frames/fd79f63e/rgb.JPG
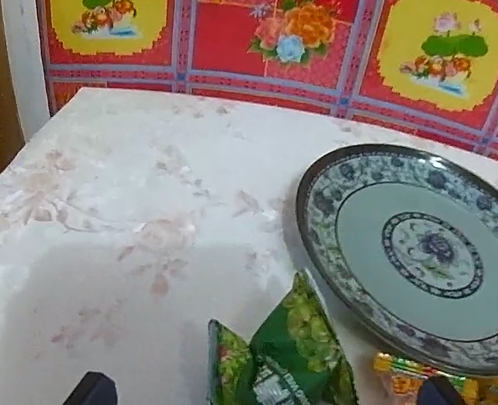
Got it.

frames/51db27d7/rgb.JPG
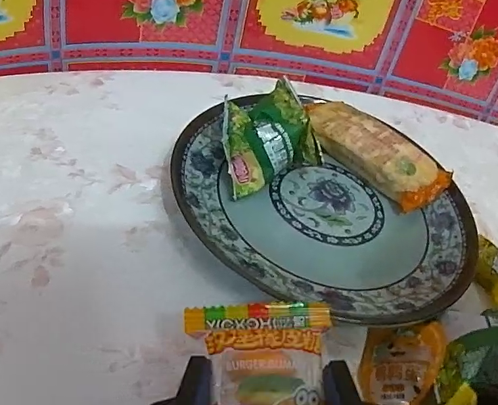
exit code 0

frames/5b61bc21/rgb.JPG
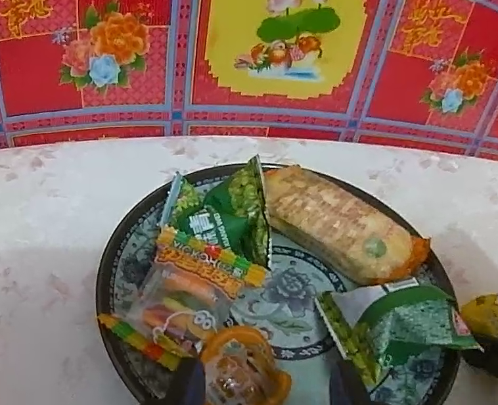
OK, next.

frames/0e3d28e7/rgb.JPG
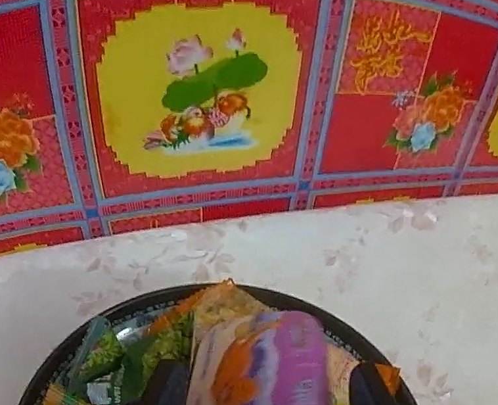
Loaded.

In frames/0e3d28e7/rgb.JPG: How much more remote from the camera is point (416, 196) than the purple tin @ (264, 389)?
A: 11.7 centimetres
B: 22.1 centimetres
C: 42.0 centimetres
B
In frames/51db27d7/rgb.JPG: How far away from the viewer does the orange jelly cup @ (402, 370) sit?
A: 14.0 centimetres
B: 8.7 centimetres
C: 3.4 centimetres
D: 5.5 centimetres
A
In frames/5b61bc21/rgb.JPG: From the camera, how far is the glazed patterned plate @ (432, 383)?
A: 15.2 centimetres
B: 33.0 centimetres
A
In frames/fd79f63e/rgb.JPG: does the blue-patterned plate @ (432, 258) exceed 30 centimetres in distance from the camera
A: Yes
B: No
B
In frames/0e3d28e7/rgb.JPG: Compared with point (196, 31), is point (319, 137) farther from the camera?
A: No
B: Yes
B
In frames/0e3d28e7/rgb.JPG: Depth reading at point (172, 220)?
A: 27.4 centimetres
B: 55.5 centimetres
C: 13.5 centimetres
A
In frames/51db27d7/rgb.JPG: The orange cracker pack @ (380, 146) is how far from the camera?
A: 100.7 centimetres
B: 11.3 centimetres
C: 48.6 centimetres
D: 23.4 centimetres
D
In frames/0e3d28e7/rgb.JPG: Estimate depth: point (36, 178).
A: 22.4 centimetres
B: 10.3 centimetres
A
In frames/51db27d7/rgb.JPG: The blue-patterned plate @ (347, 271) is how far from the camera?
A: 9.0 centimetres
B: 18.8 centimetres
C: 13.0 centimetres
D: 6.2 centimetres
B
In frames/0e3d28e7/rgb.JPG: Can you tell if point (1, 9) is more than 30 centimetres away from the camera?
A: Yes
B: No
B
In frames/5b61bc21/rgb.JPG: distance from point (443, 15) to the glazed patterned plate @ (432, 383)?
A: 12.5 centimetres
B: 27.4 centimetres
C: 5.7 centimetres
B
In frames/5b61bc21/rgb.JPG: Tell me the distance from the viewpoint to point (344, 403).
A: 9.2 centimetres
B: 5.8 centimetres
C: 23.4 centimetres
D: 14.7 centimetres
A
